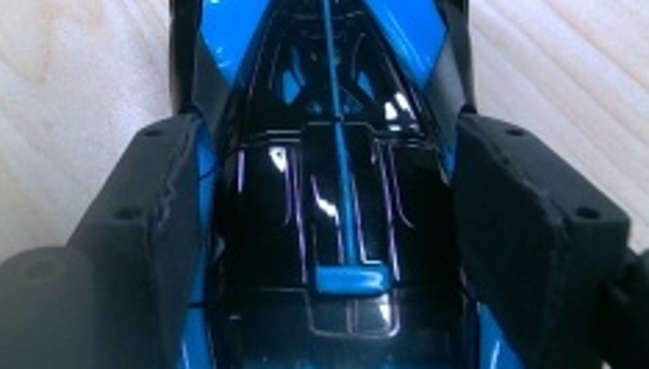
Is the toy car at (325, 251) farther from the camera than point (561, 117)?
no
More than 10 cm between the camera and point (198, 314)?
no
